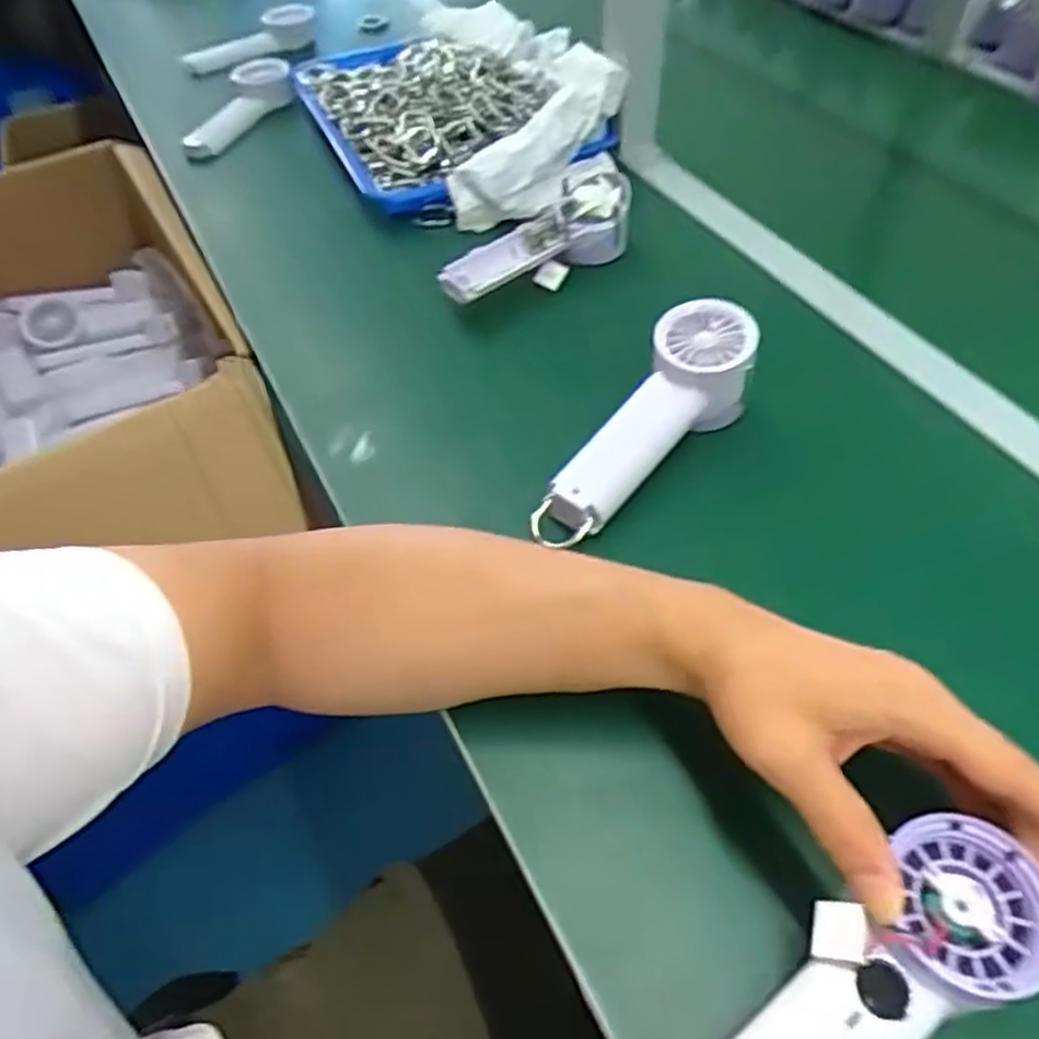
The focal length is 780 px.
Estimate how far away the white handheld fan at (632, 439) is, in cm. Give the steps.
Edge pixels: (731, 301), (566, 549)
Actual size ≈ 18.9 cm
Size in the image = √((731 - 566)² + (549 - 301)²) = 298 px
Depth = focal length · actual size / size in the image = 780 · 18.9 / 298 = 49.5 cm
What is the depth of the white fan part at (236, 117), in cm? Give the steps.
Edge pixels: (182, 145), (289, 65)
Actual size ≈ 15.0 cm
Size in the image = √((289 - 182)² + (145 - 65)²) = 134 px
Depth = focal length · actual size / size in the image = 780 · 15.0 / 134 = 87.3 cm
